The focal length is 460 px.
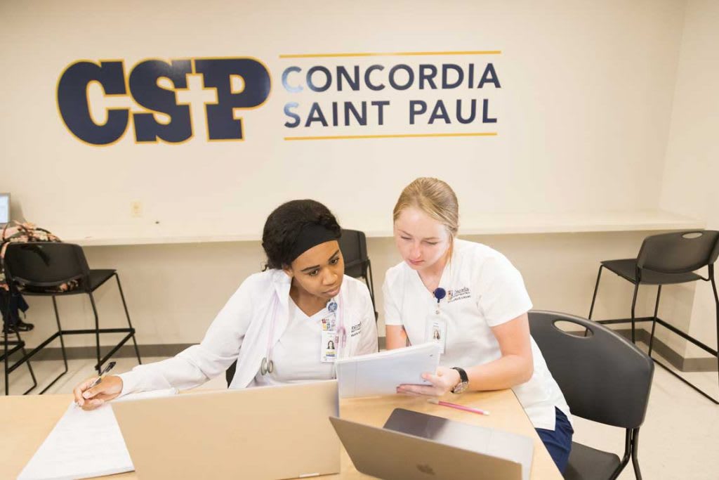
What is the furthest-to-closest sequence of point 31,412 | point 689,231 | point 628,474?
point 689,231 → point 628,474 → point 31,412

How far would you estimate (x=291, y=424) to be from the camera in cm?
96

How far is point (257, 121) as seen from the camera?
3049mm

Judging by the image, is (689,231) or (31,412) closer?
(31,412)

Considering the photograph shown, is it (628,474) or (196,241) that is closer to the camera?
(628,474)

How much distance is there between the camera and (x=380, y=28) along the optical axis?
2926 millimetres

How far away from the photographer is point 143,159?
3.08 meters

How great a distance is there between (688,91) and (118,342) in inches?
164

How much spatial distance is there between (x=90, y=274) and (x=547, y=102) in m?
3.13

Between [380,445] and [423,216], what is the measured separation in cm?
68

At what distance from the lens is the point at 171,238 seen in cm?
283

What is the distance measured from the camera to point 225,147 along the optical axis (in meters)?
3.09

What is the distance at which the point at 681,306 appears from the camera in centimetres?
300

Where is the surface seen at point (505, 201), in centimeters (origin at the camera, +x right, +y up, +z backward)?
(102, 27, -322)

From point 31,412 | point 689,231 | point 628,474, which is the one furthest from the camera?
point 689,231

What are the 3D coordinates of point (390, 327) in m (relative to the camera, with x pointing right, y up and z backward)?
(0.10, -0.29, -1.54)

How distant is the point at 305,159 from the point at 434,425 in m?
2.28

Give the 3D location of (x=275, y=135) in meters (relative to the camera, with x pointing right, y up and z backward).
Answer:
(-0.56, 0.70, -3.07)

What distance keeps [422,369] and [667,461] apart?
1780 millimetres

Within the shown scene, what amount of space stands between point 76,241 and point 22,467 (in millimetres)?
2002

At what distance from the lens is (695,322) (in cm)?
288

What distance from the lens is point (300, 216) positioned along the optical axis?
134cm
